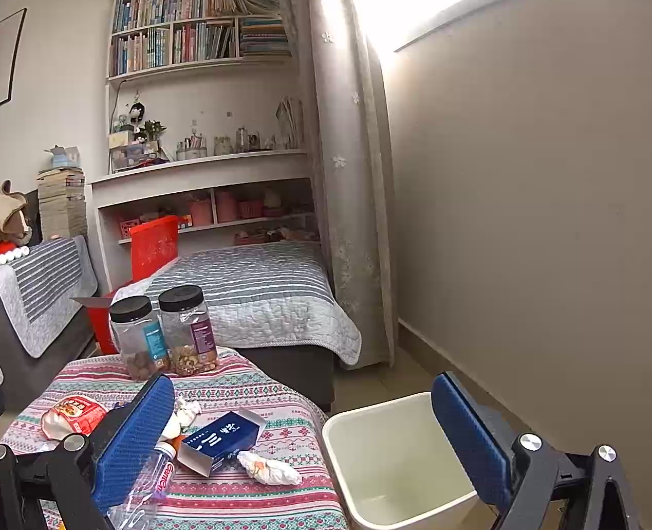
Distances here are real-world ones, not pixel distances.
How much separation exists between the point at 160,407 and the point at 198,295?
520 millimetres

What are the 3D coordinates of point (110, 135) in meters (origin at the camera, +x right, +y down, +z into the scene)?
(-0.976, -0.624, 1.124)

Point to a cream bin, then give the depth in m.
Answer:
[399,476], 0.520 m

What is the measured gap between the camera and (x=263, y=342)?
2.282ft

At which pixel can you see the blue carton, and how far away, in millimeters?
(222, 438), 355 millimeters

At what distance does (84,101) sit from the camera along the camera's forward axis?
1.108 metres

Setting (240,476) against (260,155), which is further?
(260,155)

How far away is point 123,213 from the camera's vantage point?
130.2 cm

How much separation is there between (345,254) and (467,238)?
340 mm

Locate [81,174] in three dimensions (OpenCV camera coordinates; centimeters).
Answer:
(-120.0, -48.1, 118.3)

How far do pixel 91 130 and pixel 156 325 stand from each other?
1.323m

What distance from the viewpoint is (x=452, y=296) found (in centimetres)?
86.6

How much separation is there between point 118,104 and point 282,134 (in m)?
0.902

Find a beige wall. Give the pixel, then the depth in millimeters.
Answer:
(561, 235), 501 millimeters

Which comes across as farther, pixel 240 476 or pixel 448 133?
pixel 448 133

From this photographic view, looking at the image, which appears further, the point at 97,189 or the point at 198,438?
the point at 97,189

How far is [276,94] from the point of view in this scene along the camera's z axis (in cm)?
149.7

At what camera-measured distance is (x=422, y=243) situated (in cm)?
98.0

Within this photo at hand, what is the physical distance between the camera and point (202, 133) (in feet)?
4.679

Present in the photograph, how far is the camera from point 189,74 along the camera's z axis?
1314 millimetres
